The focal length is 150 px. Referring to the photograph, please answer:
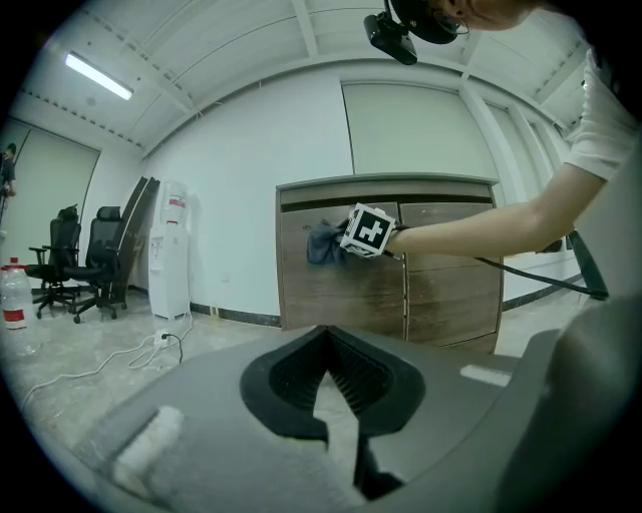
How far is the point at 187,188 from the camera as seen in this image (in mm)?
1204

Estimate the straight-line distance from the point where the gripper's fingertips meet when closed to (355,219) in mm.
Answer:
184

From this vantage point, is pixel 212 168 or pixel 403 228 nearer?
pixel 403 228

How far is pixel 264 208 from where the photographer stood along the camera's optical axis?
3.554 ft

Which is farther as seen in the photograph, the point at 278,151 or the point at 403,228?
the point at 278,151

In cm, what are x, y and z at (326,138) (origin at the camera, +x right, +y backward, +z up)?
(4.2, -102.5, 89.5)

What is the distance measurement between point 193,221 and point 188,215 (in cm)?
13.2

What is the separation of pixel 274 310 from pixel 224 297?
19.28 inches

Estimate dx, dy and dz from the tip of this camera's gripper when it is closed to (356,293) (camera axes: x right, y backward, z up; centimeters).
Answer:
(9.2, -30.3, -6.3)

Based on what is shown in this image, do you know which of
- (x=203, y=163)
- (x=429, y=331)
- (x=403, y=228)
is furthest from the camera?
(x=203, y=163)

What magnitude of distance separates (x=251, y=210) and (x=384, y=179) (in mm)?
1023

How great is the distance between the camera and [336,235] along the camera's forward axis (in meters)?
0.396

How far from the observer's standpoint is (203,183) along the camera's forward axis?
1.243 m

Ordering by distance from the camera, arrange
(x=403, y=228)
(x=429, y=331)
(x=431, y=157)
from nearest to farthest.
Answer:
(x=403, y=228), (x=429, y=331), (x=431, y=157)

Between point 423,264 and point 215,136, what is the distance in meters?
2.229

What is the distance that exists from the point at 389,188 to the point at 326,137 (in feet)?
3.166

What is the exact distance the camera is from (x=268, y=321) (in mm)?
1037

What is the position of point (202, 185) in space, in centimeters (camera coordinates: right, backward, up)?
(-122.5, -124.5, 68.5)

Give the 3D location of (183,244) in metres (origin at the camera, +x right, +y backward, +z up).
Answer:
(-1.322, -1.149, 0.069)

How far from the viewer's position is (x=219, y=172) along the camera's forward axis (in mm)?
1205

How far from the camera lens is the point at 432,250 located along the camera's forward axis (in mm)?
249

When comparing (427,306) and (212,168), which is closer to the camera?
(427,306)

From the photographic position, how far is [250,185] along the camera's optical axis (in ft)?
3.677

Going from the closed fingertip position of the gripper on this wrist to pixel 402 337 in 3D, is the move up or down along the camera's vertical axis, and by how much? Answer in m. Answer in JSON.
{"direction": "down", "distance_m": 0.200}

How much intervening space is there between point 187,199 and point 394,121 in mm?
2206

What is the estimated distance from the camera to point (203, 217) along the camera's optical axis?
47.70 inches

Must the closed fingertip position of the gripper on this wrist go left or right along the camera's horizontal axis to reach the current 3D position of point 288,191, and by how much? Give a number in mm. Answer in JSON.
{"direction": "left", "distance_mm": 114}
